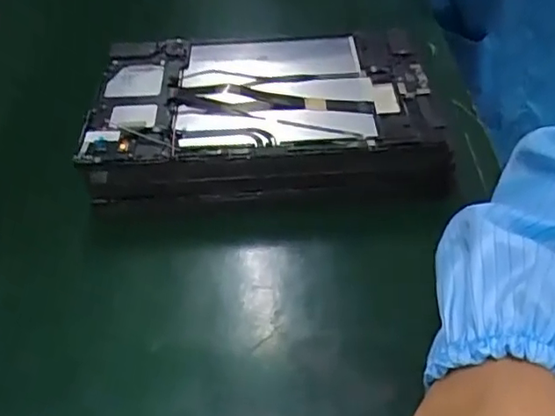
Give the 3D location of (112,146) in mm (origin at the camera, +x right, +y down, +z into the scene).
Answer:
(-109, -41, 388)

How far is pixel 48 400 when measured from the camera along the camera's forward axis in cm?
31.8

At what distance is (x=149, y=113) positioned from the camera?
41.3cm

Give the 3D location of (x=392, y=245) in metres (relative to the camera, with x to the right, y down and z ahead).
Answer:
(0.078, 0.025, 0.398)

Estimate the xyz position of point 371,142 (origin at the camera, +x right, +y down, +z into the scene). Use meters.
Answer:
(0.060, -0.042, 0.377)

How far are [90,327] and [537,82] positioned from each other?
2.678 feet

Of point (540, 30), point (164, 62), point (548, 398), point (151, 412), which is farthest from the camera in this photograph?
point (540, 30)

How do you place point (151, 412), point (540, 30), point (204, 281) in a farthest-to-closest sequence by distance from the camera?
1. point (540, 30)
2. point (204, 281)
3. point (151, 412)

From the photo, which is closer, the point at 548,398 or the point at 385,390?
the point at 548,398

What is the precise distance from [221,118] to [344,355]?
184 mm

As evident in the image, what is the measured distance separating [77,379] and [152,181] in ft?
0.425

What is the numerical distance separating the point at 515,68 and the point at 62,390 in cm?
78.8

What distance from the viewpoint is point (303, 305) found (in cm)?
34.7

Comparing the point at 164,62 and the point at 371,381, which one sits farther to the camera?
the point at 164,62

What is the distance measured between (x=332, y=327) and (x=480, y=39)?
61.0 centimetres

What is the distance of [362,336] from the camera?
33.4 cm

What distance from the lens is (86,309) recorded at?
0.353 m

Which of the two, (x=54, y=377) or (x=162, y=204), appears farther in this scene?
(x=162, y=204)

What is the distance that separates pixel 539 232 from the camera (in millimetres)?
258

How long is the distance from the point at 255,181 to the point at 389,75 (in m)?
0.133

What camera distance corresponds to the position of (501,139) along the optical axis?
3.161 ft

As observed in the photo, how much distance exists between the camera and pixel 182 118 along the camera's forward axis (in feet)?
1.387

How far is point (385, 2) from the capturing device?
64.5 centimetres
